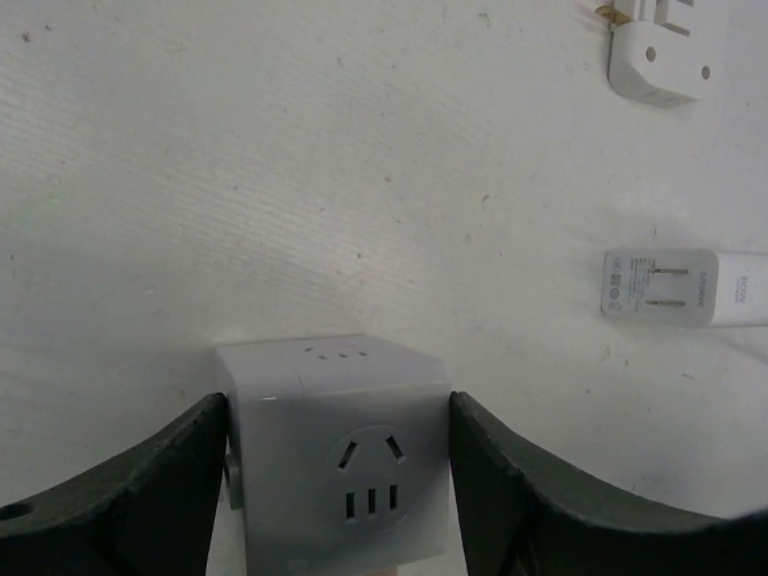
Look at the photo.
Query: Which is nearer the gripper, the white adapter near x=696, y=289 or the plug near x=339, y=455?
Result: plug
